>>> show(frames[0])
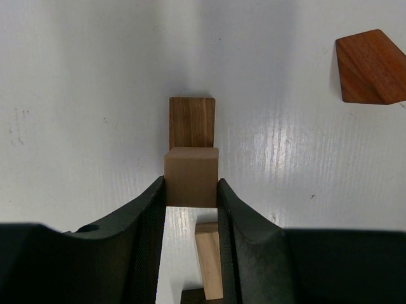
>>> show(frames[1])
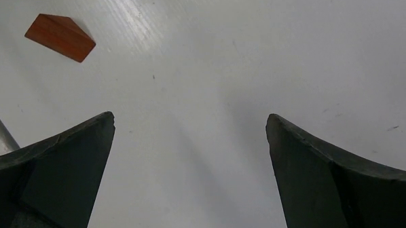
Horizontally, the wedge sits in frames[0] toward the right.
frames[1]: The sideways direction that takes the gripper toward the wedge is left.
